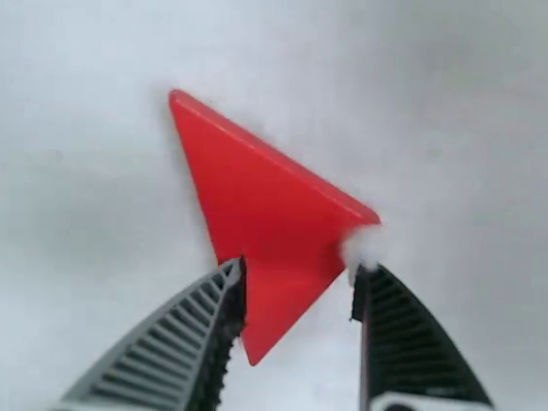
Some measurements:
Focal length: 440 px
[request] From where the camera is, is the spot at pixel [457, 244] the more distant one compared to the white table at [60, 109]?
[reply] yep
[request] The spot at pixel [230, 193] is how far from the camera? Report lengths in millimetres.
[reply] 119 millimetres
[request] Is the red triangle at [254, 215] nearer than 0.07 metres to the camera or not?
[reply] nope
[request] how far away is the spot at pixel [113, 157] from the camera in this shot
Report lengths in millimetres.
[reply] 124 millimetres
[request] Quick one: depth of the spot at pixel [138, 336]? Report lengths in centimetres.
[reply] 9.3 centimetres
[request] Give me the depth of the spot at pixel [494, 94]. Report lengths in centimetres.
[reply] 11.6 centimetres
